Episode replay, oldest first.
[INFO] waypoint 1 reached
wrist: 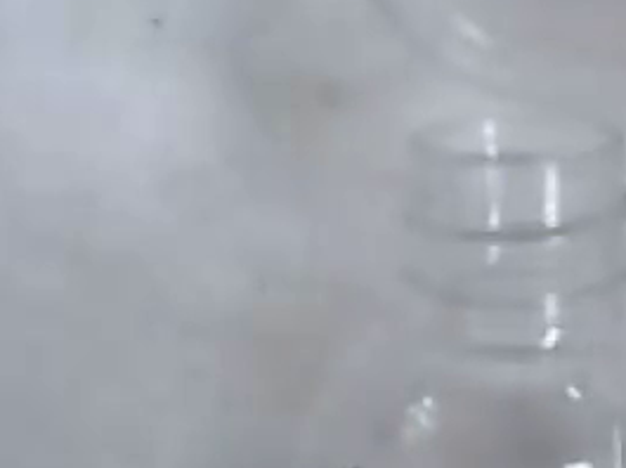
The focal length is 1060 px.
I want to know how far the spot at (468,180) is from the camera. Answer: 4.9 in.
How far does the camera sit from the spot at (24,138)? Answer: 5.2 in.
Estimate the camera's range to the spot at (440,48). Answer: 4.9 in.
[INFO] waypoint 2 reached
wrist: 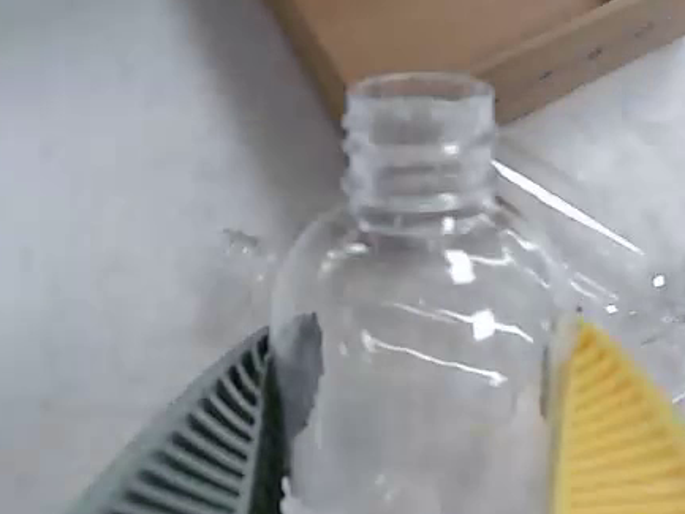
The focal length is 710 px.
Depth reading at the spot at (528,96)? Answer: 10.3 in.
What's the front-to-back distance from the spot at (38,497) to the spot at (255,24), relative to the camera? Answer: 2.1 in.
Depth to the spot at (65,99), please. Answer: 11.6 in.
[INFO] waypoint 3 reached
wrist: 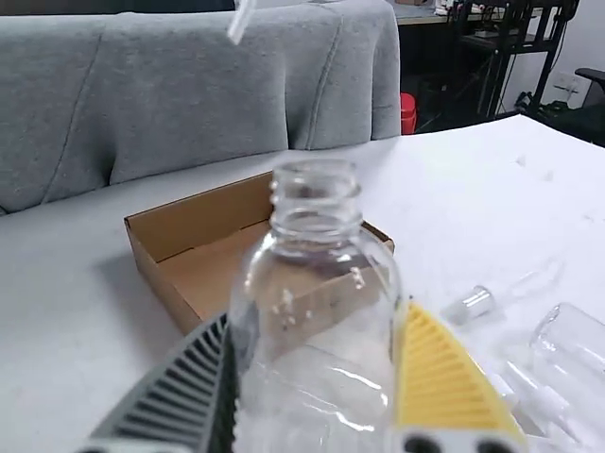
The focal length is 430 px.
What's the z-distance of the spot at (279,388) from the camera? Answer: 4.2 in.
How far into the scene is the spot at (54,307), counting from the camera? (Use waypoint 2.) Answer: 10.6 in.
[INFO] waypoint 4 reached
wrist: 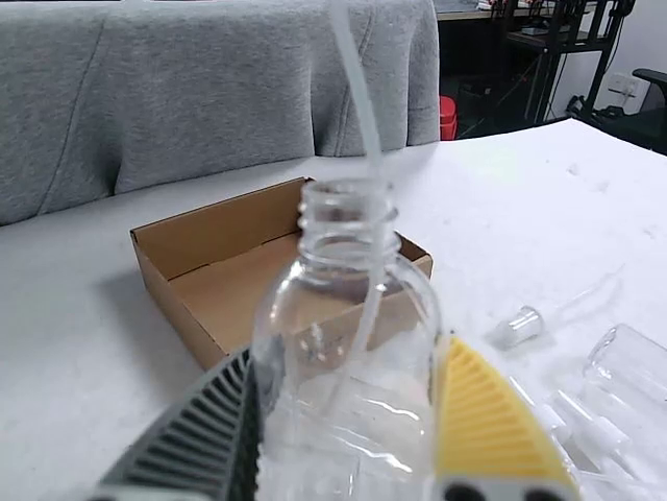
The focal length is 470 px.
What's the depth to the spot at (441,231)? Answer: 17.1 in.
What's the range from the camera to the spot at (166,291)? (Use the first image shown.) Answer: 5.2 in.
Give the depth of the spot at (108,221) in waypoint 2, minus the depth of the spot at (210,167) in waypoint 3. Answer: -10.1 in.
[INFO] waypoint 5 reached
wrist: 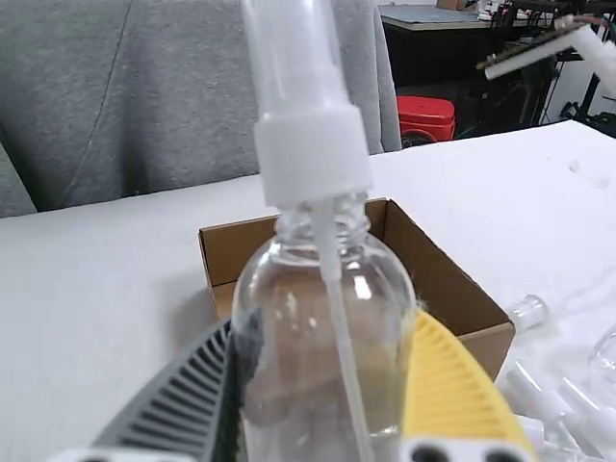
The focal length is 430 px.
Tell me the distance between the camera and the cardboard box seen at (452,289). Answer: 11.1 in.
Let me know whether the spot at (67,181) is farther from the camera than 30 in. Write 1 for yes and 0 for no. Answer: 0
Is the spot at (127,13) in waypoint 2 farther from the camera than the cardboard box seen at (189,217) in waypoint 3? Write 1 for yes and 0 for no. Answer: 0
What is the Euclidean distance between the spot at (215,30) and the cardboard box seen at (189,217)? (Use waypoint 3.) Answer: 7.9 in.
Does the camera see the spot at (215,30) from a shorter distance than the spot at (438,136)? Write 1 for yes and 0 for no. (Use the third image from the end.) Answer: 1
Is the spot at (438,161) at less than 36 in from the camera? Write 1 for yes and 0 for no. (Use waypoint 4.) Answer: 1
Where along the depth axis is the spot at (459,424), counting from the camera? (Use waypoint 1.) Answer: 5.2 in.
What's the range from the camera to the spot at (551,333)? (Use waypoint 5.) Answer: 11.9 in.
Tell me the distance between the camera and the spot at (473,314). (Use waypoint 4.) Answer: 13.5 in.
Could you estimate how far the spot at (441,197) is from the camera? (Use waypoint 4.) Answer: 19.1 in.
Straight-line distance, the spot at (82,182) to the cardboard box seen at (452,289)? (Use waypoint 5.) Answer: 15.1 in.
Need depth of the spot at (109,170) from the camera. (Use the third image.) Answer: 18.5 in.
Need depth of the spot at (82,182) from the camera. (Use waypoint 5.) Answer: 17.9 in.
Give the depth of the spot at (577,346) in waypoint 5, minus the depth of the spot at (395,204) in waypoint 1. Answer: 6.5 in.
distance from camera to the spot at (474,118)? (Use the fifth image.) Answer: 71.9 in.
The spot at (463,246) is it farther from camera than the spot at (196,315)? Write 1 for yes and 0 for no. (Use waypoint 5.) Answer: 1
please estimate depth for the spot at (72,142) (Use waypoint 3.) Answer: 17.1 in.
